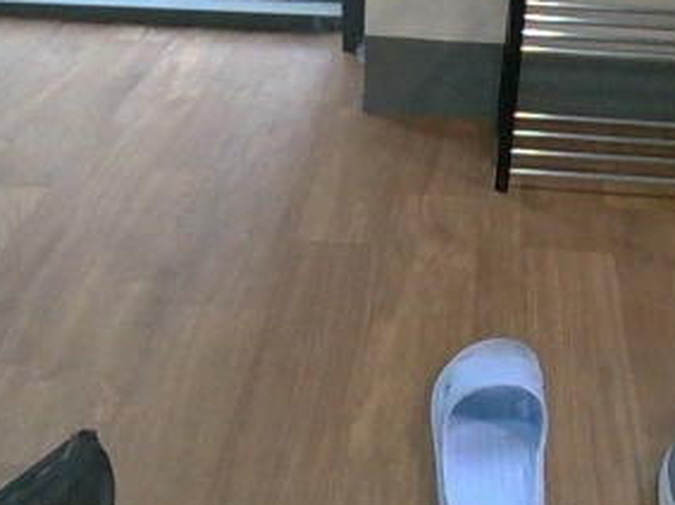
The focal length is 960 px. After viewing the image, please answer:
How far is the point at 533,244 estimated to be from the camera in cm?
107.7

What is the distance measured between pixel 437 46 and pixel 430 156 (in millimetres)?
168

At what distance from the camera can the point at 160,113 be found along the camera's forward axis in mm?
1427

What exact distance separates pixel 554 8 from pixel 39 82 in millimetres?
816

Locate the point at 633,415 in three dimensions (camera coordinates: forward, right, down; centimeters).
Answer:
(82.5, 26.2, 14.5)

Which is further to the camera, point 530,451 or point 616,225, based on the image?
point 616,225

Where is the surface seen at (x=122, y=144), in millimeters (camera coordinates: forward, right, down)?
(1338, -294, -149)

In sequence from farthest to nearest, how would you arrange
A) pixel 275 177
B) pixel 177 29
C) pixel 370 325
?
pixel 177 29, pixel 275 177, pixel 370 325

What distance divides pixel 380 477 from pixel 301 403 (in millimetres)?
113

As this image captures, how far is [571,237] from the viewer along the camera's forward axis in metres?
1.091

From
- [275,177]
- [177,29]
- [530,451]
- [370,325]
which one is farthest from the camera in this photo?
[177,29]

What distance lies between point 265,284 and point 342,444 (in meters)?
0.260

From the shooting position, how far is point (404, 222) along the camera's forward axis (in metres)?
1.130

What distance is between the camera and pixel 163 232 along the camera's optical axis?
3.685 ft

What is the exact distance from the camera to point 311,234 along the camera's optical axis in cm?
111.1

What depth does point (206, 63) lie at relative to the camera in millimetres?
1606

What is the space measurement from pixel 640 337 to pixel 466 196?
0.336 meters

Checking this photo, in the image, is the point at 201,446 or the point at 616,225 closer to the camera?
the point at 201,446

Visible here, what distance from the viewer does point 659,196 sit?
117.3 cm

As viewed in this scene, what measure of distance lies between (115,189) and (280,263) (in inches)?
11.11

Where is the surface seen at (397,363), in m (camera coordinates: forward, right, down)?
(0.895, 0.057, 0.104)

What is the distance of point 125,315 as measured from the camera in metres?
0.972

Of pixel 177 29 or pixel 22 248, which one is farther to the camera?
pixel 177 29
